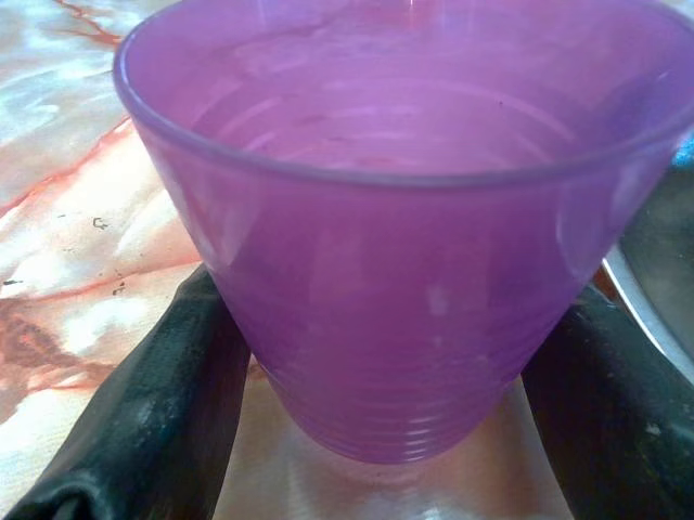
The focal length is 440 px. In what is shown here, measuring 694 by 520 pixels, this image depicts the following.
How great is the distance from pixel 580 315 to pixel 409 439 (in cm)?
3.7

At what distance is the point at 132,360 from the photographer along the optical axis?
61 millimetres

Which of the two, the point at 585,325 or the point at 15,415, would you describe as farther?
the point at 15,415

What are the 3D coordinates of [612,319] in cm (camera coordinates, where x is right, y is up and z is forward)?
(3.9, -0.9, 6.5)

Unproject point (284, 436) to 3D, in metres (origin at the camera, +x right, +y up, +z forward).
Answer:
(-0.015, -0.040, 0.095)

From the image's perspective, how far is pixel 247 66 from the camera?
7.4 centimetres

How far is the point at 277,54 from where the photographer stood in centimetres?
7.7

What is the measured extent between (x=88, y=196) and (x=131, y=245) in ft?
0.117

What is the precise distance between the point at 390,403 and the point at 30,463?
8.5 centimetres

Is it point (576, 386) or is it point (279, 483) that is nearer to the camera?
point (576, 386)

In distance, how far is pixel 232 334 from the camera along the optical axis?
2.84 inches

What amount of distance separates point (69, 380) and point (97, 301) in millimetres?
24

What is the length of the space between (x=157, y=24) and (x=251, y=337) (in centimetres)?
4.9

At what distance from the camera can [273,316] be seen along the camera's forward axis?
0.191 feet

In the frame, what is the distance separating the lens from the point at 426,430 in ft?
0.255

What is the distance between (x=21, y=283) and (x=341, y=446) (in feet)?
0.350

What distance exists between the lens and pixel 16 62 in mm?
243

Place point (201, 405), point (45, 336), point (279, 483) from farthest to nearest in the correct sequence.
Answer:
1. point (45, 336)
2. point (279, 483)
3. point (201, 405)

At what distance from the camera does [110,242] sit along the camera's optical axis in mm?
137

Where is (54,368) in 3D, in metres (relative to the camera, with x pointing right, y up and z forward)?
(-0.074, -0.028, 0.106)

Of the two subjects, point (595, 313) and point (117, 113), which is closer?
point (595, 313)

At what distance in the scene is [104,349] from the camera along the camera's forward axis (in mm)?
109

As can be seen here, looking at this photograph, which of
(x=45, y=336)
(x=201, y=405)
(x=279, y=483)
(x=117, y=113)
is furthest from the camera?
(x=117, y=113)
